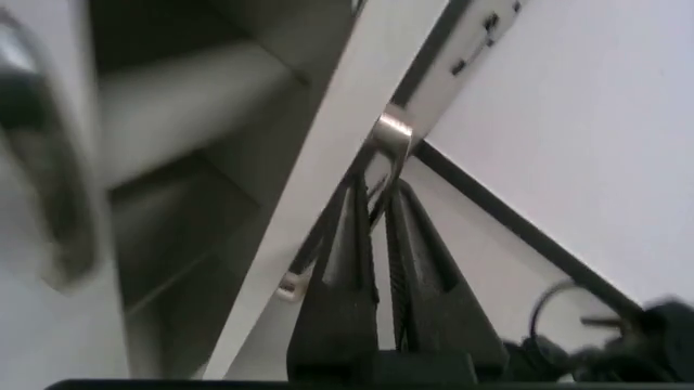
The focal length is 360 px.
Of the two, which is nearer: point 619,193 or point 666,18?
point 666,18

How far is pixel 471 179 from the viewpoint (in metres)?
1.011

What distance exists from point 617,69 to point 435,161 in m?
0.465

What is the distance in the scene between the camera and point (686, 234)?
32.27 inches

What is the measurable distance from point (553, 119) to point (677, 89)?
0.741ft

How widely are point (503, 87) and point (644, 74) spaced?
10.85 inches

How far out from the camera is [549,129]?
876 millimetres

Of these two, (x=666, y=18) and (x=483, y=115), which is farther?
(x=483, y=115)

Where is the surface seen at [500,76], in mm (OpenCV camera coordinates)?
(382, -307, 869)

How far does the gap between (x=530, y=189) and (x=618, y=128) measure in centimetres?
24.3

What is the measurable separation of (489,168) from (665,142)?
37.7 centimetres

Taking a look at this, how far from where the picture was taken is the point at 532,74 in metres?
0.834

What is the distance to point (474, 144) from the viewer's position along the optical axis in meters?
0.984

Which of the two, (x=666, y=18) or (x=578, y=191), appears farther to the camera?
(x=578, y=191)

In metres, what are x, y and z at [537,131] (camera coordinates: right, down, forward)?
(0.486, -0.175, 0.893)

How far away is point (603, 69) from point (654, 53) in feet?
0.279

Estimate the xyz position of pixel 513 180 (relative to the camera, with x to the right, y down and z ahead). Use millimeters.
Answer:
(467, -56, 982)

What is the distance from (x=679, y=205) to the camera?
814mm

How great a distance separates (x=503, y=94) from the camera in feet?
2.914

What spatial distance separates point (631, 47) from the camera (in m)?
0.723

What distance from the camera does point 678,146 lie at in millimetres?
770
